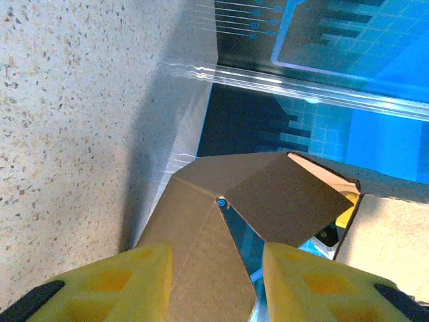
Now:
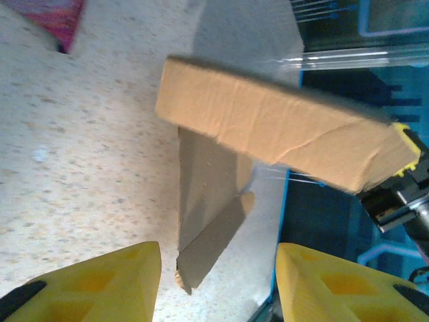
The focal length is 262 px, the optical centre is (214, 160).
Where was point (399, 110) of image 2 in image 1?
[293, 139]
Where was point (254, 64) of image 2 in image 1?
[173, 69]
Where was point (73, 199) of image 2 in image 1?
out of view
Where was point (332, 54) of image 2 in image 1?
[243, 73]
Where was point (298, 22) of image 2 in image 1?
[218, 32]
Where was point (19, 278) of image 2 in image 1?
out of view
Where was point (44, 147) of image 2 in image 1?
out of view
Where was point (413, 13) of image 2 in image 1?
[316, 55]
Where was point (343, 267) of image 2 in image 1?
on the gripper
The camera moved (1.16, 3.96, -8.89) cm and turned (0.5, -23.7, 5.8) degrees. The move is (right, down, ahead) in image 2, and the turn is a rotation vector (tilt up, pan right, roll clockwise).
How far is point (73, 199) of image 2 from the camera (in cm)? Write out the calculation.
Same point in image 1: out of view, so can't triangulate
Estimated depth ≈ 17.4 cm
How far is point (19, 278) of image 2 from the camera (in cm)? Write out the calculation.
Same point in image 1: out of view, so can't triangulate
Estimated depth ≈ 14.8 cm
